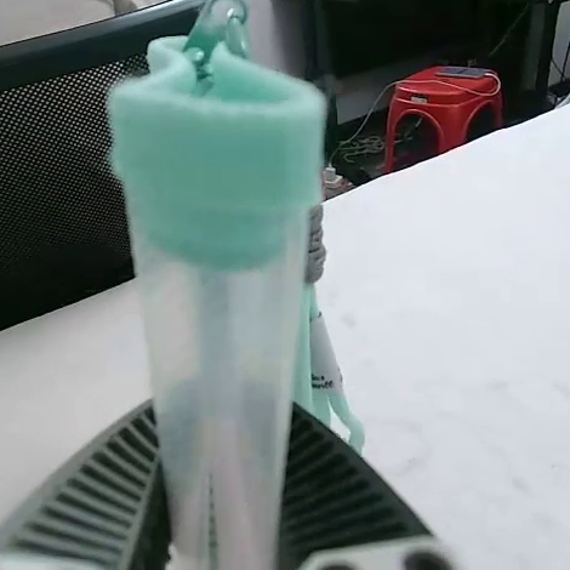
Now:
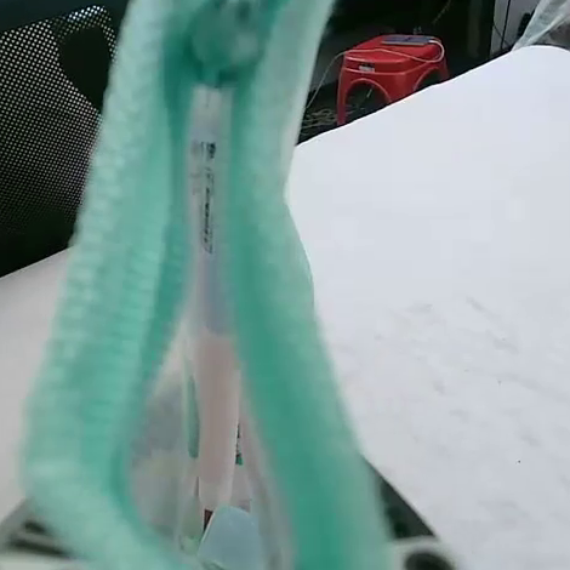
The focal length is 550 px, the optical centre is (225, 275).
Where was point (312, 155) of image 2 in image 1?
[369, 201]
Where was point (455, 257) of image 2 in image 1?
[529, 329]
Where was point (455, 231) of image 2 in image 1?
[528, 298]
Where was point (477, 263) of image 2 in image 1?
[553, 338]
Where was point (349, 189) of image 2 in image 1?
[411, 242]
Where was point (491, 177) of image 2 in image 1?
[565, 239]
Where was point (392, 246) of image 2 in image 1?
[459, 311]
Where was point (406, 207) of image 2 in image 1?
[473, 267]
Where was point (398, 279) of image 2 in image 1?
[467, 349]
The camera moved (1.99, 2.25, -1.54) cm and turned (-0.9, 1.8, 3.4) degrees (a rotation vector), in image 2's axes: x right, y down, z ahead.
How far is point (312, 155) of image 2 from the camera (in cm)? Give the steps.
In image 1: (369, 201)
Lens distortion: small
With the camera's turn undone = (369, 201) rotated by (0.9, -1.8, -3.4) degrees = (346, 185)
Disparity in x = 346 - 312 = 34 px
Pixels from centre = 346 - 225 = 121 px
Depth = (focal length * move right - pixels from centre * move ahead) / disparity = (550 * 1.99 - 121 * (-1.54)) / 34 = (1094.5 - (-186.34)) / 34 = 1280.84 / 34 = 37.7 cm
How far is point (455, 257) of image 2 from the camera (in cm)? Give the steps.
In image 1: (529, 329)
Lens distortion: small
With the camera's turn undone = (529, 329) rotated by (0.9, -1.8, -3.4) degrees = (509, 302)
Disparity in x = 509 - 455 = 54 px
Pixels from centre = 509 - 225 = 284 px
Depth = (focal length * move right - pixels from centre * move ahead) / disparity = (550 * 1.99 - 284 * (-1.54)) / 54 = (1094.5 - (-437.36)) / 54 = 1531.86 / 54 = 28.4 cm
